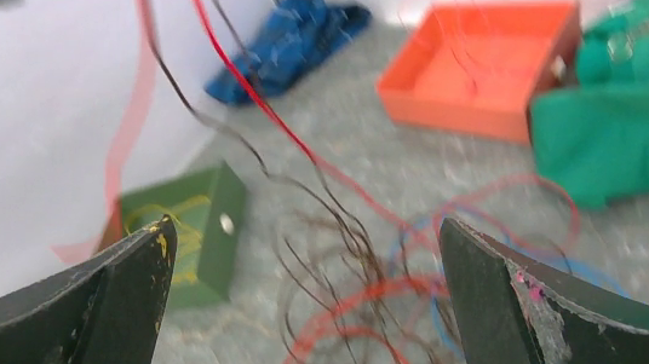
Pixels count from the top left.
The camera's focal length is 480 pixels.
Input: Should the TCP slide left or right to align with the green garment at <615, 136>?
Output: right
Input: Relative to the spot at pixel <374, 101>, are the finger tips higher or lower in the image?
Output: lower
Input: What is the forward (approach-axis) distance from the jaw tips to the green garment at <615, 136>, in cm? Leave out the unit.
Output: 21.7
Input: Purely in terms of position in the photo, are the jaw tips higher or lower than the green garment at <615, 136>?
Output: lower
